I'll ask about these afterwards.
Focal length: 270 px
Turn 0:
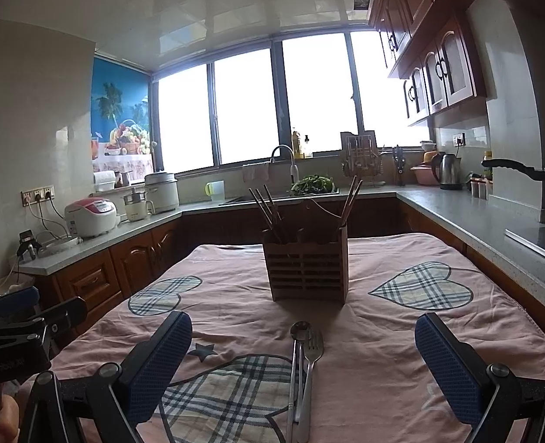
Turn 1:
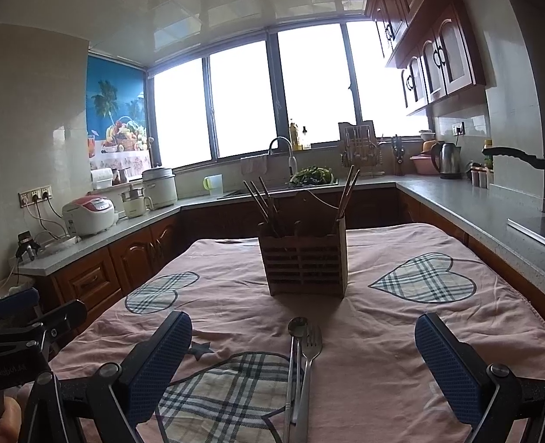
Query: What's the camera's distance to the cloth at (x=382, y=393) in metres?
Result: 0.224 m
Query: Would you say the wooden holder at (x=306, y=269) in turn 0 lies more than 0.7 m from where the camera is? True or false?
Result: False
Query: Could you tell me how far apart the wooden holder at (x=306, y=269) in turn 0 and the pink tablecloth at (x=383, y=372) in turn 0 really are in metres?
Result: 0.239 m
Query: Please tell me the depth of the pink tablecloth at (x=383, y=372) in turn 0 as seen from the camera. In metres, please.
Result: 0.265 m
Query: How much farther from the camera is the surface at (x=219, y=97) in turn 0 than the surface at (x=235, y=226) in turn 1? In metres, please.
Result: 0.640 m
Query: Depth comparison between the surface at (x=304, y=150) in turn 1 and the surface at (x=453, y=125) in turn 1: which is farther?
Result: The surface at (x=304, y=150) in turn 1
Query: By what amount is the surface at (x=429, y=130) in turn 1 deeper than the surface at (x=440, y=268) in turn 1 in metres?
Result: 1.469 m
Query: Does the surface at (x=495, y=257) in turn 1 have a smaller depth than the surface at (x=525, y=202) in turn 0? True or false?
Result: True
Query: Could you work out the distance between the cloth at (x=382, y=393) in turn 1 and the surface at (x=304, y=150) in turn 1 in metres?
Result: 1.995 m
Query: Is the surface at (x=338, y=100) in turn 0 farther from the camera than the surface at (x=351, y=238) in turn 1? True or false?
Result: True
